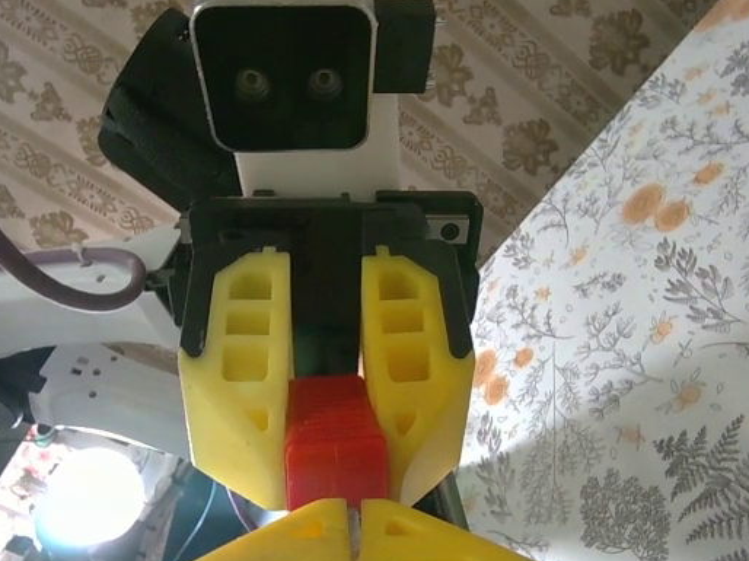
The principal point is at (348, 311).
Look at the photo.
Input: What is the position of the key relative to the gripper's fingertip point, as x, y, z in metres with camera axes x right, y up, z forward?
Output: (0.000, 0.005, -0.015)
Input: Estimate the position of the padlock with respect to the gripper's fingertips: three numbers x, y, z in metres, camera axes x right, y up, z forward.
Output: (-0.003, 0.010, 0.018)
